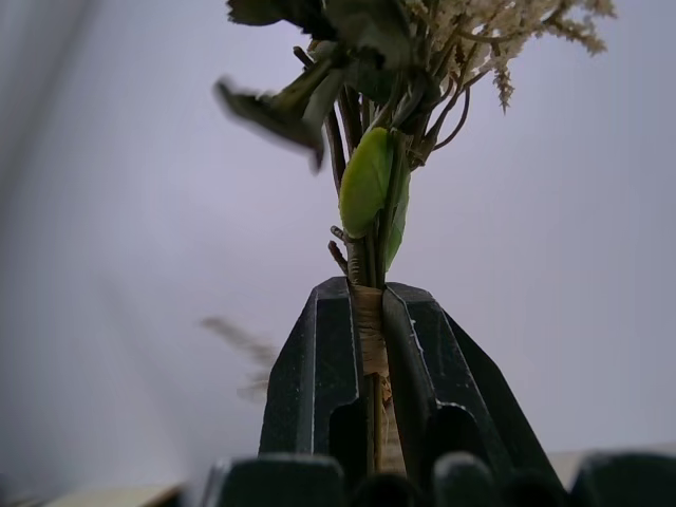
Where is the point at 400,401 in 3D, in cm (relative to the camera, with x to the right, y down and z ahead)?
(1.2, 2.6, 7.4)

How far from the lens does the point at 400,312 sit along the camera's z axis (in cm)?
8.2

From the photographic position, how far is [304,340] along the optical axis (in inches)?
2.87

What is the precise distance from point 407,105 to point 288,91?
0.094 ft

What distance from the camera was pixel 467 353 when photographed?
0.230ft

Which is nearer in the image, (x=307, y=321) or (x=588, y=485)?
(x=588, y=485)

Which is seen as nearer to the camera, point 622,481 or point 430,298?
point 622,481

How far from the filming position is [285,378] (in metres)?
0.07

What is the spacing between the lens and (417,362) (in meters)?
0.07

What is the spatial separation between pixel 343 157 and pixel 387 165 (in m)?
0.01

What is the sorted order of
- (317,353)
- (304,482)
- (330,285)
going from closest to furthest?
1. (304,482)
2. (317,353)
3. (330,285)

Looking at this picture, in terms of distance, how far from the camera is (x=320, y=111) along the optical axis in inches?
3.65

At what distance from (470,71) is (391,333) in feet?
0.23

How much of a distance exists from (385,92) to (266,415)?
76 mm

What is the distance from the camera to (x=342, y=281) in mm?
100

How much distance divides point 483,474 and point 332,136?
8.0 cm

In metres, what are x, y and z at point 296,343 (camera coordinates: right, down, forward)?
(-0.006, 0.016, 0.073)

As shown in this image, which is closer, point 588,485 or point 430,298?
point 588,485

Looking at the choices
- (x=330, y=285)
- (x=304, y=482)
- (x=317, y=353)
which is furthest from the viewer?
(x=330, y=285)

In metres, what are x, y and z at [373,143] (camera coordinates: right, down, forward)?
(0.010, -0.026, 0.097)

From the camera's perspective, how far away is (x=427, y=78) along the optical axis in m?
0.10

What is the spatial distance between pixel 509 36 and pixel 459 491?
3.68 inches

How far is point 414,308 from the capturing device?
0.263ft
